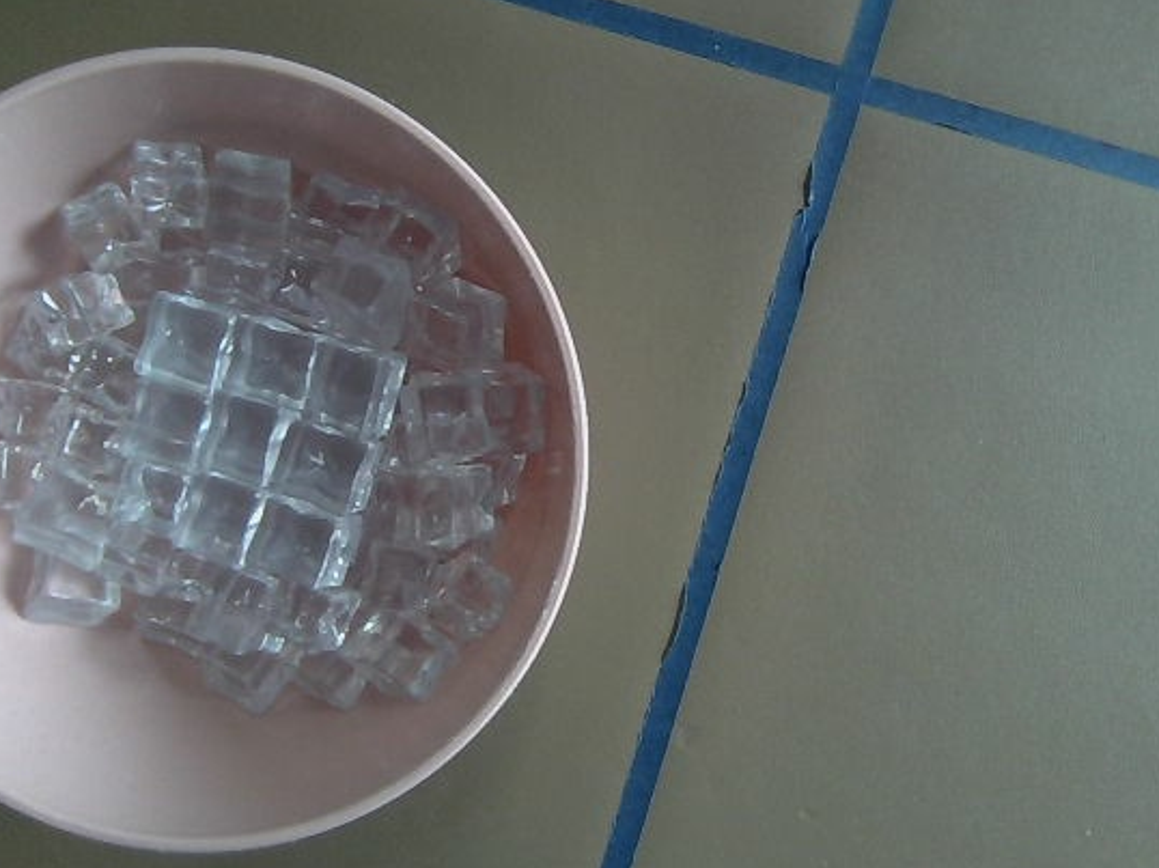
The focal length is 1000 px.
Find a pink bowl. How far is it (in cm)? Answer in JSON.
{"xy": [91, 729], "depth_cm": 28.8}
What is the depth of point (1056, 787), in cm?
33.9
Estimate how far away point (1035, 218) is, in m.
0.334
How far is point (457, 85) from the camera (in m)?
0.338
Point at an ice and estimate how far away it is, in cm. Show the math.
Location: (72, 597)
Endpoints: (28, 584), (120, 605)
Span in pixels = √((120 − 28)² + (605 − 584)²) = 94 px
True span ≈ 2.7 cm
Depth = focal length × true span / span in pixels = 1000 × 2.7 / 94 = 28.7 cm
